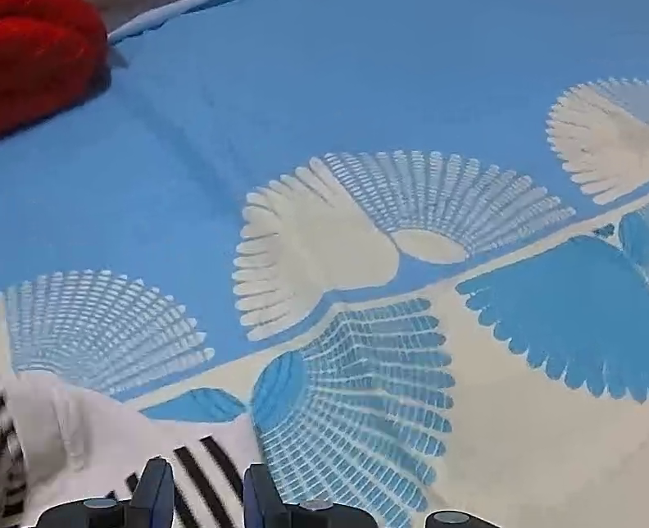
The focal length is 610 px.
point [363, 270] distance from viewpoint - 427mm
measured depth of point [321, 428] - 344mm
depth of point [290, 266] - 438mm
camera-to-point [212, 116] distance - 597mm
point [218, 280] distance from point [212, 116] - 229mm
3D dist point [290, 266] to point [321, 428] - 133mm
